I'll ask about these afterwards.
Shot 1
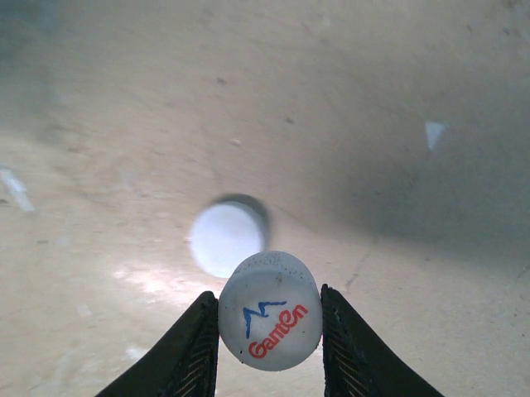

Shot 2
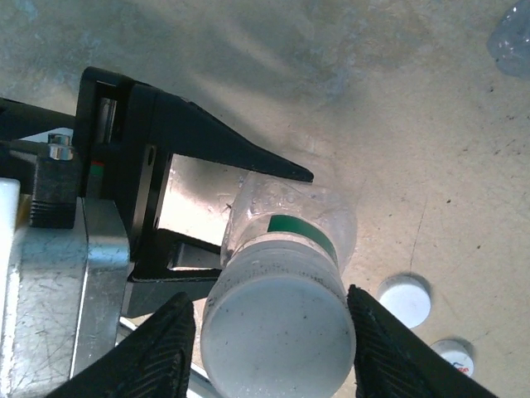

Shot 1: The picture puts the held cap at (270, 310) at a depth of 9 centimetres.
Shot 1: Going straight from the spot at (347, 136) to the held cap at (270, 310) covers 10 centimetres.
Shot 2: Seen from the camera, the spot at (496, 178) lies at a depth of 23 centimetres.
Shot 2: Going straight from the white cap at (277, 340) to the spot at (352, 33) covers 20 centimetres.
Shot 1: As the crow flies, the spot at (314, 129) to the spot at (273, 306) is 10 centimetres.
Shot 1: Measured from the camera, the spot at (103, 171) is 19 centimetres away.
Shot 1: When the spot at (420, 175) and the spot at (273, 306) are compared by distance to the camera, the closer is the spot at (273, 306).
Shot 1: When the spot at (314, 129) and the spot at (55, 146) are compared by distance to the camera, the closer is the spot at (314, 129).
